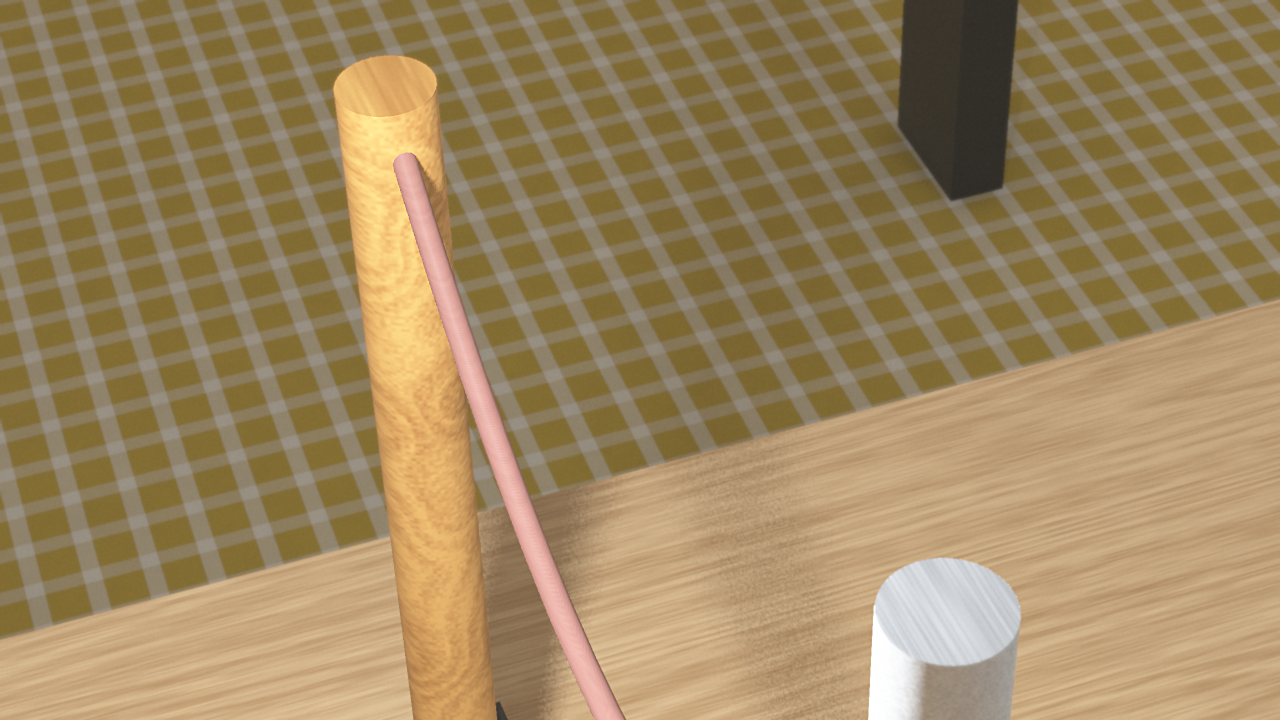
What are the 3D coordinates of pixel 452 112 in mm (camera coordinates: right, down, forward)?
(-159, -209, 2260)

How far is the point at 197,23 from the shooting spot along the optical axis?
2.367m

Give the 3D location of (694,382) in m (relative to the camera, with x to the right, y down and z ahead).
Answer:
(0.041, 0.017, 2.003)

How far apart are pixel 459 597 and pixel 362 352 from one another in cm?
138.0

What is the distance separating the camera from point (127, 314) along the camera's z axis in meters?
2.077

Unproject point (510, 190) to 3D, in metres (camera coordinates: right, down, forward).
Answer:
(-0.106, -0.138, 2.179)

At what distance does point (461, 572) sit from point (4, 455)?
136.7 cm

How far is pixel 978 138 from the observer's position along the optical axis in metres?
2.114

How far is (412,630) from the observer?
678 millimetres

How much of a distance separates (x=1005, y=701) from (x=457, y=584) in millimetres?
353

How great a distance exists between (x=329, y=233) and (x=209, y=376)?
0.604 feet

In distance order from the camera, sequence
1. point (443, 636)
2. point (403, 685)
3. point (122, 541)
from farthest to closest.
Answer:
point (122, 541)
point (403, 685)
point (443, 636)

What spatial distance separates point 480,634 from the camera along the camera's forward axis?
68.3 centimetres

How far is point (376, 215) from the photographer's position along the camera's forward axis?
1.918 feet

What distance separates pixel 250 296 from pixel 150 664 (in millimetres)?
1273

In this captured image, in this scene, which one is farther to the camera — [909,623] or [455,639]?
[455,639]

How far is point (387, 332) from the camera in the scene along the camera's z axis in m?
0.608

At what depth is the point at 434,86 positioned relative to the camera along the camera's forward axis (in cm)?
57.3

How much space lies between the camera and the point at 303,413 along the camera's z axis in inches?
78.28

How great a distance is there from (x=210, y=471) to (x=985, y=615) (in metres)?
1.665

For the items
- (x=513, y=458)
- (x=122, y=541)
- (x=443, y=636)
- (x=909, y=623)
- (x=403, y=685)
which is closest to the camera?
(x=909, y=623)

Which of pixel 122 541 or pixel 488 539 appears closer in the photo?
pixel 488 539

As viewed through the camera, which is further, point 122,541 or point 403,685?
point 122,541
